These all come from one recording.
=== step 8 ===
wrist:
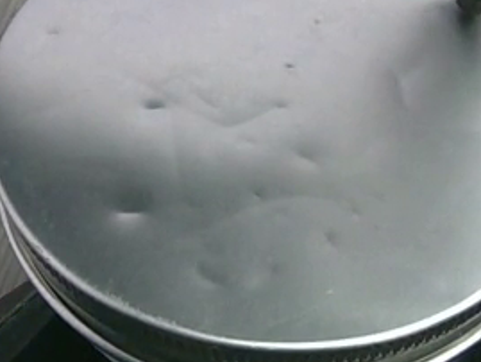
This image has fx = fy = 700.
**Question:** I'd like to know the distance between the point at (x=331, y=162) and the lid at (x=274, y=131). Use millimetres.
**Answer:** 9 mm

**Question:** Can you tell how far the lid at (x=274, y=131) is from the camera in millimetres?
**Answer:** 91 mm

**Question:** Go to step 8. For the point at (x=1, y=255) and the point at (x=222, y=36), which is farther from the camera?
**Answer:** The point at (x=1, y=255)

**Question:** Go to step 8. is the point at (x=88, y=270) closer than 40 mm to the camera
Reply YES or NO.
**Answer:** NO

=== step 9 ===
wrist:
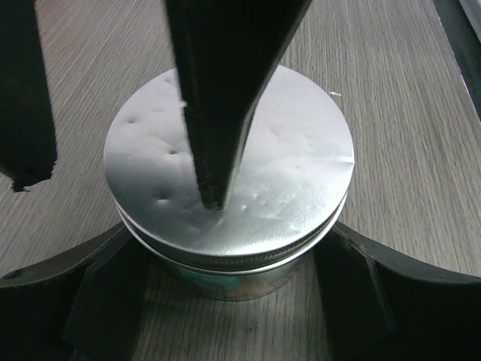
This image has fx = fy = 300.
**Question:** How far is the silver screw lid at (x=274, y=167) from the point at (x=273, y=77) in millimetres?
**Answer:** 40 mm

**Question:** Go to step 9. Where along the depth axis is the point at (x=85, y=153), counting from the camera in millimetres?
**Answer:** 181 mm

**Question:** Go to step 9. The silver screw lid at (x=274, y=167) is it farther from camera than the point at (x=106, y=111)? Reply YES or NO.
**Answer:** NO

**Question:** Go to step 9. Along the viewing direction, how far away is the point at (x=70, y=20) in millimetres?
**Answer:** 265 mm

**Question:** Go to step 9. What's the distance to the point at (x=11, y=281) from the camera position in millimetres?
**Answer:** 62 mm

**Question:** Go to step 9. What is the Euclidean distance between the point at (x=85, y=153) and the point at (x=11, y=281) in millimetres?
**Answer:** 134 mm

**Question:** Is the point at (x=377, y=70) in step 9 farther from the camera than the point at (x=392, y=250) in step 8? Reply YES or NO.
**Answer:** YES

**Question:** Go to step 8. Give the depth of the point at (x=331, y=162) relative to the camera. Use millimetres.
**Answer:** 88 mm

